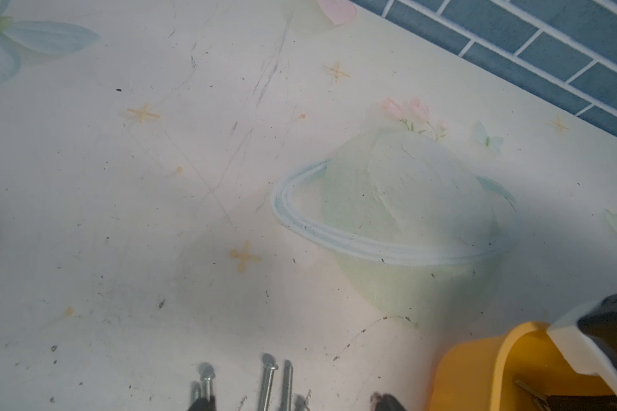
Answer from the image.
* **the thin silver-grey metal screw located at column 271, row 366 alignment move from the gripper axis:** 0.6 inches left, 2.6 inches down
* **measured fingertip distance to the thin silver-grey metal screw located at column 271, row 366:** 3.8 inches
